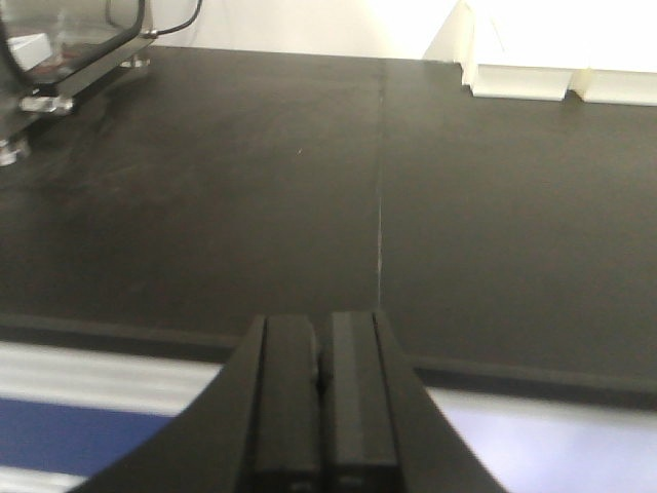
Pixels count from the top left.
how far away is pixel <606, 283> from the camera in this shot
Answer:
15.3in
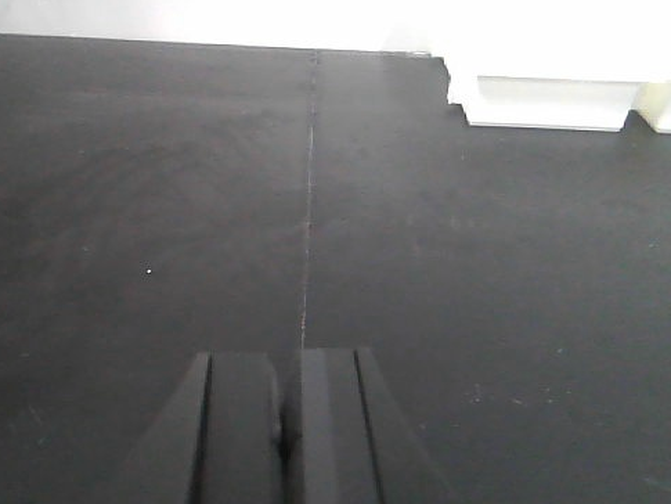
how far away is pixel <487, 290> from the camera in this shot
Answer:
15.9in
